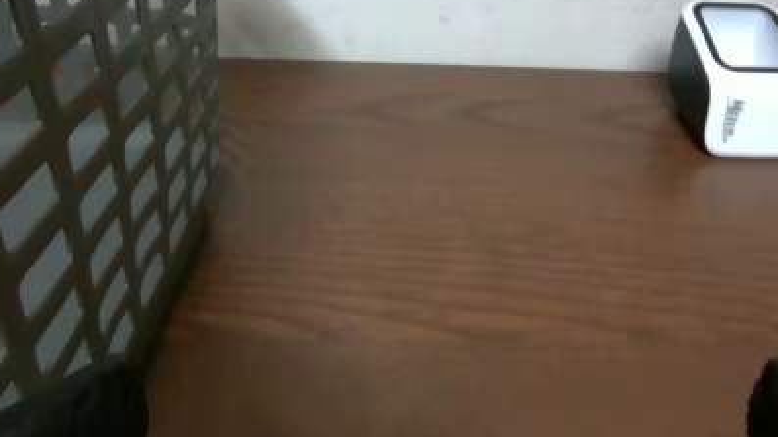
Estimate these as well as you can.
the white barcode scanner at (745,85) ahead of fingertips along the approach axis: 0.38m
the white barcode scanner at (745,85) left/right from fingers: 0.22m right
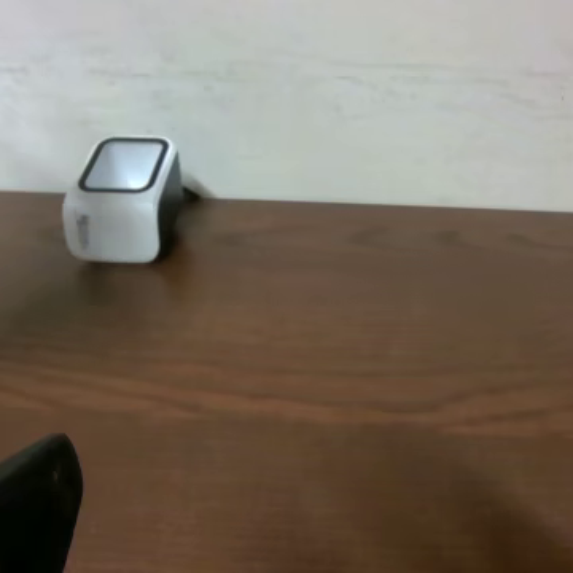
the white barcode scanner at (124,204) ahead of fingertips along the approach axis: 0.37m
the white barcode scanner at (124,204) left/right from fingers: 0.18m left
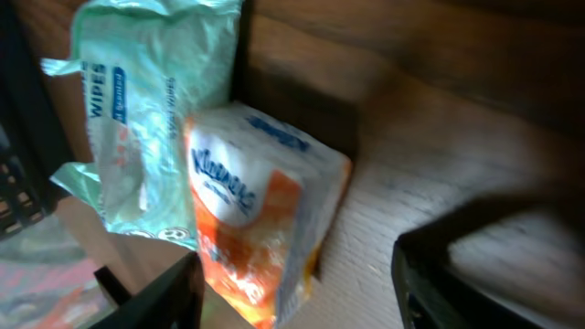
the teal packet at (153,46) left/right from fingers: 0.04m left
